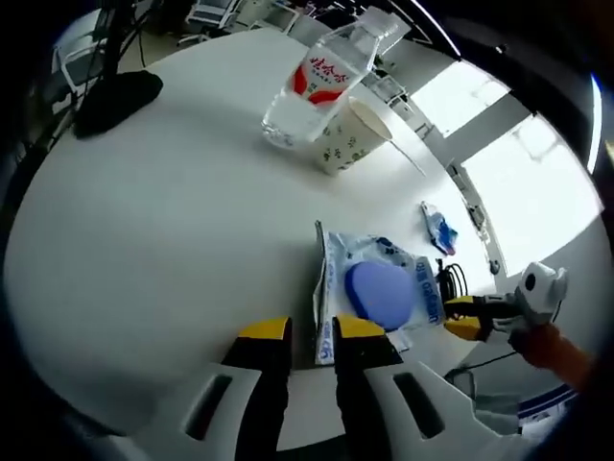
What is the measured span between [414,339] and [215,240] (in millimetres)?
246

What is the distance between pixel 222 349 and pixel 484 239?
6.850 ft

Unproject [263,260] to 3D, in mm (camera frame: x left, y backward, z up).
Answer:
(36, -140, -23)

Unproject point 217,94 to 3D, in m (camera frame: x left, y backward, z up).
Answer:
(0.115, -0.183, 0.160)

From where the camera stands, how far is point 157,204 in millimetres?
107

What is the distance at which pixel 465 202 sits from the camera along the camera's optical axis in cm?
140.2

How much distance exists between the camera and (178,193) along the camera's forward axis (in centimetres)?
11.9

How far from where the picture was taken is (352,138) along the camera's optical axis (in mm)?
185

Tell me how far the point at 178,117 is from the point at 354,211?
8.55 inches

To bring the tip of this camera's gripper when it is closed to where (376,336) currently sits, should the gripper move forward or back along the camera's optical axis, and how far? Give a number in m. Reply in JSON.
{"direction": "back", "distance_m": 0.045}

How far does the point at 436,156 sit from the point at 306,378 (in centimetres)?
185.0

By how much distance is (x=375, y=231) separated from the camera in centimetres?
24.3

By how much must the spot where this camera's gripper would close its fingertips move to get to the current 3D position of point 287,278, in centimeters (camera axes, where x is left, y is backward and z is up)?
(1.7, -2.1, 1.4)

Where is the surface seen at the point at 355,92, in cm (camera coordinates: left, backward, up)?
(-14.6, -58.2, 47.4)

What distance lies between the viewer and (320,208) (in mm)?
200

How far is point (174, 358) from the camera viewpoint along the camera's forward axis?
0.076m

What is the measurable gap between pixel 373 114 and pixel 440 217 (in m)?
0.274

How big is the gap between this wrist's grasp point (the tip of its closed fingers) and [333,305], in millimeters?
30

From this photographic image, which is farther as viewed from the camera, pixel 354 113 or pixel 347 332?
pixel 354 113

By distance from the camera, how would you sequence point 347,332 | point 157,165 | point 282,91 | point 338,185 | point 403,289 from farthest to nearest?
point 338,185 > point 403,289 > point 282,91 > point 157,165 > point 347,332

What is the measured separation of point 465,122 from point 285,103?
11.881 ft

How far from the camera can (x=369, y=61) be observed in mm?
127

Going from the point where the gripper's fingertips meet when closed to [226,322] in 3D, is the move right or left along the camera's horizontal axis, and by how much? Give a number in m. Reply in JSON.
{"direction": "left", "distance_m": 0.050}

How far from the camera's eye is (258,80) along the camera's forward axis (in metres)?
0.250

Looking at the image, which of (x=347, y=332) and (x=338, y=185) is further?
(x=338, y=185)

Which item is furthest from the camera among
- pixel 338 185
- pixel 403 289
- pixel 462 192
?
pixel 462 192
